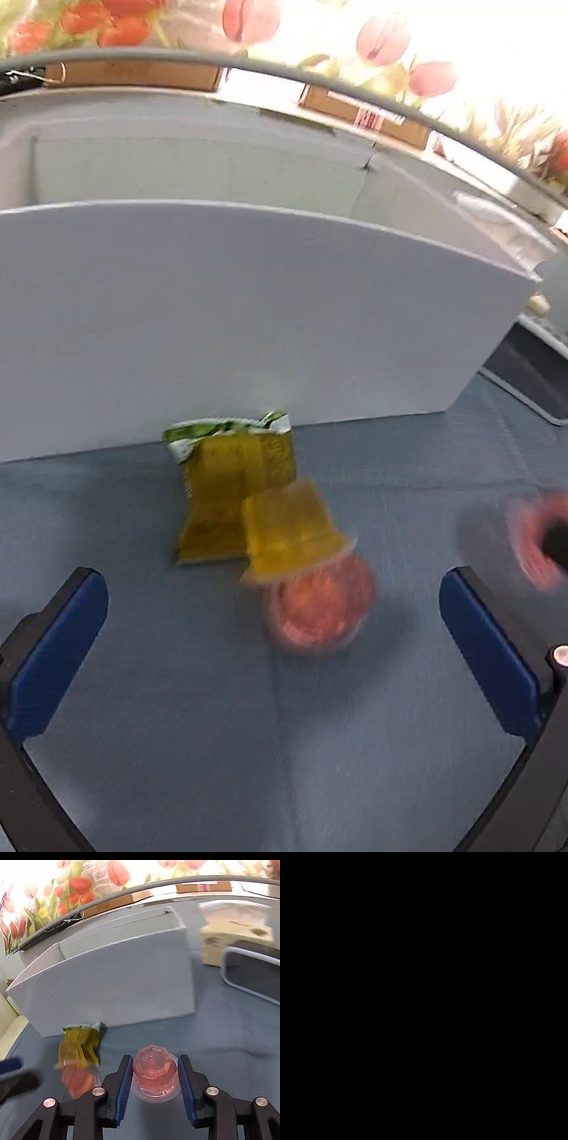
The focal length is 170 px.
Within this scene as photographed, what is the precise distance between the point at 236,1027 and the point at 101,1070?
18.1 cm

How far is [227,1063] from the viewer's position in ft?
0.492

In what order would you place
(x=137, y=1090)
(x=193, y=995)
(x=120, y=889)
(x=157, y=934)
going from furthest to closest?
(x=120, y=889)
(x=193, y=995)
(x=157, y=934)
(x=137, y=1090)

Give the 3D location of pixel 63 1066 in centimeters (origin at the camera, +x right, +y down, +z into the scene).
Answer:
(-9.2, 7.5, 17.0)

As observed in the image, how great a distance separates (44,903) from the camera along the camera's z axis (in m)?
0.475

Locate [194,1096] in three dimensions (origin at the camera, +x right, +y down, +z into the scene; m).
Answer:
(0.025, 0.045, 0.065)

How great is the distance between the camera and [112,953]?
0.572 ft

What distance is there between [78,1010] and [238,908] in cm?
30.7

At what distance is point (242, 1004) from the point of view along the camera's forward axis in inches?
8.11

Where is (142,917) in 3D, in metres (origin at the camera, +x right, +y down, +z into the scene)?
(0.002, -0.177, 0.328)

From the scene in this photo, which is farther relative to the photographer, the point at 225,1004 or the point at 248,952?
the point at 225,1004

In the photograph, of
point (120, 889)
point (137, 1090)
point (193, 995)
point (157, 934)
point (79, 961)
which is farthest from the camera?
point (120, 889)

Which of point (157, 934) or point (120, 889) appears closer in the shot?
point (157, 934)

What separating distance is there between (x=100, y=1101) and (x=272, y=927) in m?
0.535

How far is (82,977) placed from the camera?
7.69 inches

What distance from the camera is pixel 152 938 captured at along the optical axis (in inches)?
6.35

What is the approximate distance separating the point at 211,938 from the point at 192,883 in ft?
1.325

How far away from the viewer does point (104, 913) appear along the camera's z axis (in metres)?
0.504

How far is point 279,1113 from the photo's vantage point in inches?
3.33

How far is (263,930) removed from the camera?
212 millimetres

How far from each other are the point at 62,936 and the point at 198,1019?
64.0 centimetres

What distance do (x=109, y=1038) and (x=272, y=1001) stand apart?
0.247 meters

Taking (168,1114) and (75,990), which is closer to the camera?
(168,1114)
